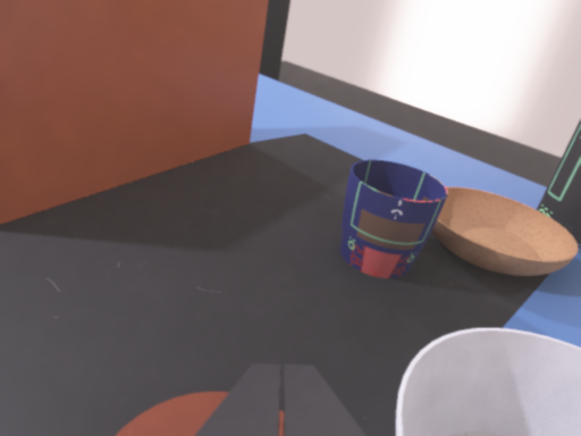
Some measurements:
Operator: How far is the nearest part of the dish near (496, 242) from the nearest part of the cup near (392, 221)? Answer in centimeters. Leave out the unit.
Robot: 1.8
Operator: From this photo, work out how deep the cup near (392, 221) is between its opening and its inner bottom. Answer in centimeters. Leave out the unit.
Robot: 5.3
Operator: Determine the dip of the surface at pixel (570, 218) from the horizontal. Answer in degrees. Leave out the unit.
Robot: 90
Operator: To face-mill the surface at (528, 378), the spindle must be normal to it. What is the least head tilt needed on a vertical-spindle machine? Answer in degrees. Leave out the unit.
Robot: 72
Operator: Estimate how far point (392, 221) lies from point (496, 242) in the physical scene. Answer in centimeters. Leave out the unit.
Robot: 12.9
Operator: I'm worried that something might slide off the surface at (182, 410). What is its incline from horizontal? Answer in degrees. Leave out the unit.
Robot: 0
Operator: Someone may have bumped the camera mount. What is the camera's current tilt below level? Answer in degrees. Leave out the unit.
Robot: 28
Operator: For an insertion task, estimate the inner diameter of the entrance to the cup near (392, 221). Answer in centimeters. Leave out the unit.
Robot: 5.5
